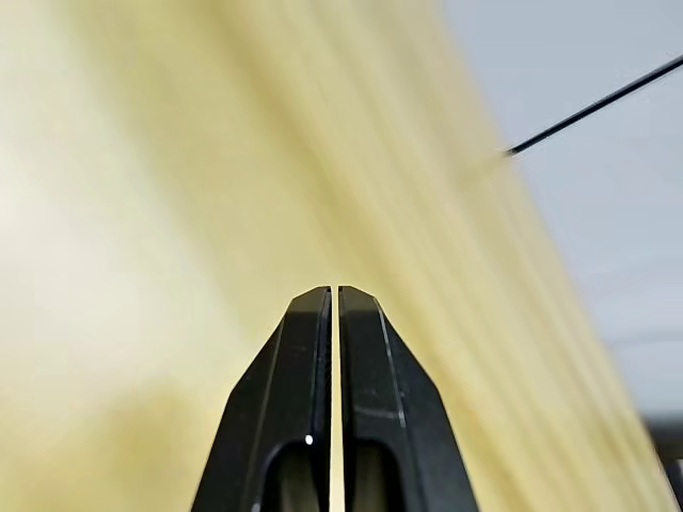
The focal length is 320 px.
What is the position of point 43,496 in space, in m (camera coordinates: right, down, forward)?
(-0.087, 0.065, 0.092)

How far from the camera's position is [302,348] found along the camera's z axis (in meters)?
0.07

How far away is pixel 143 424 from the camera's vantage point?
11.5 cm

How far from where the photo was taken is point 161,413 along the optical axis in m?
0.12

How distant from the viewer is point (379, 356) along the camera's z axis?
0.215ft

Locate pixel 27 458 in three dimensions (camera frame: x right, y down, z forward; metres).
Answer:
(-0.092, 0.054, 0.093)

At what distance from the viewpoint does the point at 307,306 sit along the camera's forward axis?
0.08 metres

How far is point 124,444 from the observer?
4.30 inches

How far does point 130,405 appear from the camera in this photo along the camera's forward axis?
0.11m

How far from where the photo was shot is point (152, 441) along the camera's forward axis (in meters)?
0.12

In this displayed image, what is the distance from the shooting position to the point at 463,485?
0.05m
